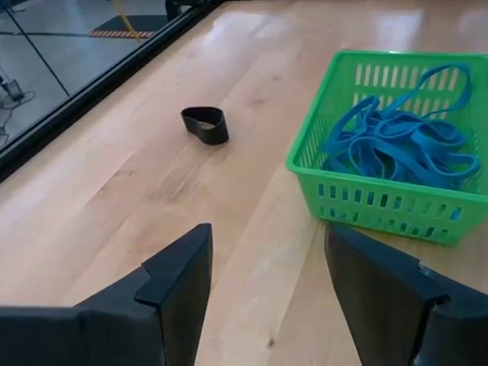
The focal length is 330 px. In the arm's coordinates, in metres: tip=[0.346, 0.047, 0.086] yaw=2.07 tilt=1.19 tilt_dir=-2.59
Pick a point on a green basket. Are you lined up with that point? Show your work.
Green basket: at (410, 142)
Where the gripper would land, going straight down: (281, 355)
Error right in the image ≈ 0.097 m
Error up in the image ≈ 0.113 m
Image right, in the arm's axes = (cos(yaw), sin(yaw)) = (cos(2.07), sin(2.07)) = (-0.479, 0.878)
Image up, in the arm's axes = (-sin(yaw), cos(yaw)) = (-0.878, -0.479)
Move = error right × image right + error up × image up = 0.097 × (-0.479, 0.878) + 0.113 × (-0.878, -0.479) = (-0.146, 0.031) m
Goal = tip + move = (0.346, 0.047) + (-0.146, 0.031) = (0.200, 0.078) m
Distance to move = √((-0.146)² + 0.031²) = 0.149 m
Lined up (within 0.02 m)? 0.149 ≥ 0.02, so no
